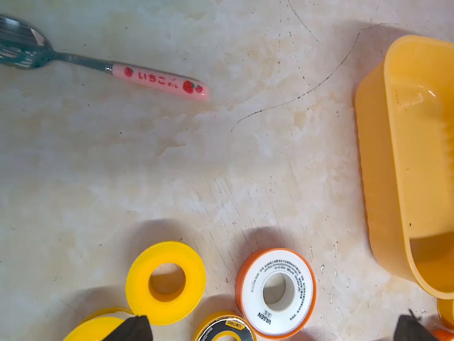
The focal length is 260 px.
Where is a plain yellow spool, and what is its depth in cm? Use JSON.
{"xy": [165, 309], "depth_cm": 19.6}
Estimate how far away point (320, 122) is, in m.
0.291
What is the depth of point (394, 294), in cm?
29.3
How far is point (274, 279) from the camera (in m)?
0.252
